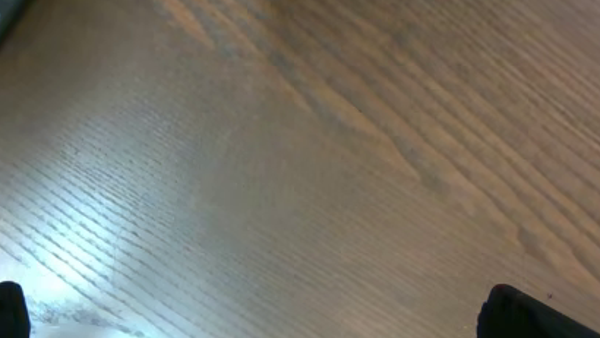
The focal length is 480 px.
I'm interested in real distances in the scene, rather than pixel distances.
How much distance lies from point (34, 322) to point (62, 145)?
0.12 m

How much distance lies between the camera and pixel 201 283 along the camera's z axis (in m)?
0.31

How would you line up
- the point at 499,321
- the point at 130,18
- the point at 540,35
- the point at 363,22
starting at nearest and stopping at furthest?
the point at 499,321, the point at 130,18, the point at 363,22, the point at 540,35

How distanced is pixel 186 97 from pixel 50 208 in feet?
0.36

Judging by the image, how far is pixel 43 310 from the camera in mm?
294

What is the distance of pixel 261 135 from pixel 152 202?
8.1 cm

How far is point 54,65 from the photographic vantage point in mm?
274

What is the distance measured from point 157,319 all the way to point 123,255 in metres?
0.05

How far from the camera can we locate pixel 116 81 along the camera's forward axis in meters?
0.28

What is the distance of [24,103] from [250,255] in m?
0.17

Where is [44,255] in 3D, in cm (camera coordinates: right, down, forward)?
(-16.3, 5.5, 28.9)

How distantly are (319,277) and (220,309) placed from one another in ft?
0.23

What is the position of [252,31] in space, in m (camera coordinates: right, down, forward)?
(-0.030, -0.086, 0.293)

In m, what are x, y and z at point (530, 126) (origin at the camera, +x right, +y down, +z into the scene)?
(0.155, -0.029, 0.338)

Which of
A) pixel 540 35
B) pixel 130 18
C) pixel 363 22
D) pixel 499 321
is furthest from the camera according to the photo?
pixel 540 35

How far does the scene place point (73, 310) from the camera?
29.8 centimetres

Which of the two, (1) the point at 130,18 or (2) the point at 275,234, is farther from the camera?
(2) the point at 275,234

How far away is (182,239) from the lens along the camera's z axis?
0.30 m

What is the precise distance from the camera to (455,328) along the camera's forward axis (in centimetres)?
35.0

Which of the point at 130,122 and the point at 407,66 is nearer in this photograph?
the point at 130,122

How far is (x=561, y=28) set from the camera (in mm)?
331

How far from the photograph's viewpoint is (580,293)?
0.36 meters

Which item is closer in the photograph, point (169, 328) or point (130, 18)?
point (130, 18)
